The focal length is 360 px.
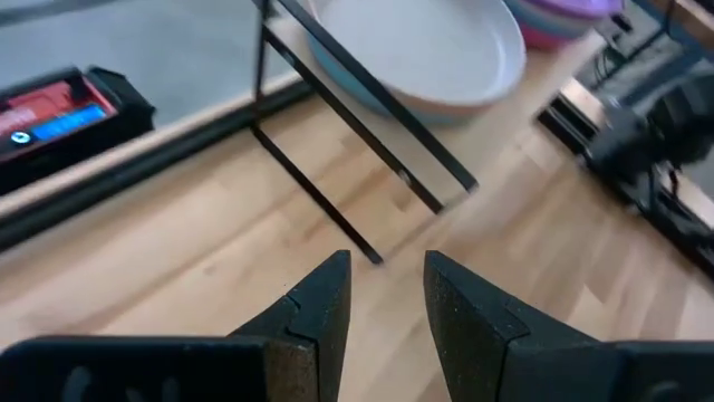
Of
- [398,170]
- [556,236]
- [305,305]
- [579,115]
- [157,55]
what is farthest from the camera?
[157,55]

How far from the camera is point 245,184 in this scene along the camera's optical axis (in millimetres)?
373

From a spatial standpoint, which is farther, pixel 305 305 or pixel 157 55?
pixel 157 55

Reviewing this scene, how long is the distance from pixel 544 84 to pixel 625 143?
266 mm

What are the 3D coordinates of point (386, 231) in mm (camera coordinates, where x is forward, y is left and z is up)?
(401, -30, -30)

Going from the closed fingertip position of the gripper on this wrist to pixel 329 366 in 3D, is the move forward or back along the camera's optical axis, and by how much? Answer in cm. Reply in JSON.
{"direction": "back", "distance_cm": 4.3}

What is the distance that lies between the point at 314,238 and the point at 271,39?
0.615 ft

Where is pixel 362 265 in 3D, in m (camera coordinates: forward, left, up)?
(0.374, -0.003, -0.063)

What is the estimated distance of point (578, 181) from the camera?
0.555 meters

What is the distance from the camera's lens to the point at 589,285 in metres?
0.462

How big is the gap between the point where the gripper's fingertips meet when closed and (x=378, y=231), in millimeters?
289

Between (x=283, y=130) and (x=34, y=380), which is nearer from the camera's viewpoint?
(x=34, y=380)

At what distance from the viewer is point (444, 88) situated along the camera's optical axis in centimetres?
25.1

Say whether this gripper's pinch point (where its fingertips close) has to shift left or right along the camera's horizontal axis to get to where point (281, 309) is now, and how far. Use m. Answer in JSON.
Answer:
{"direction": "left", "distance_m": 0.025}

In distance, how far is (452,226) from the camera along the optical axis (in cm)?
43.6

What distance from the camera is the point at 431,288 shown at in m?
0.095

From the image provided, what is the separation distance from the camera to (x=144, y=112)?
90.5 centimetres

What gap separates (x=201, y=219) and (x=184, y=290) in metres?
0.068

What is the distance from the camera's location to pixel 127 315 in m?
0.288

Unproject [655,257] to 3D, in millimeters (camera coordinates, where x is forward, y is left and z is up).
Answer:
(530, -439, -79)

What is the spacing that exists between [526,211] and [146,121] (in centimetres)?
92.3

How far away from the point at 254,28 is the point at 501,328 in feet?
6.354

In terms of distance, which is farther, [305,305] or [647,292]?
[647,292]

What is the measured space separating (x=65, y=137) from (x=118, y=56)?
815 millimetres

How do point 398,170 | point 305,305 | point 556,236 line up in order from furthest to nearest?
1. point 556,236
2. point 398,170
3. point 305,305

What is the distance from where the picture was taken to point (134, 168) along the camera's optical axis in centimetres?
32.9

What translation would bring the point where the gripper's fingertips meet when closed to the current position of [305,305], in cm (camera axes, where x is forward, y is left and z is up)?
(-4.0, 2.1, 0.0)
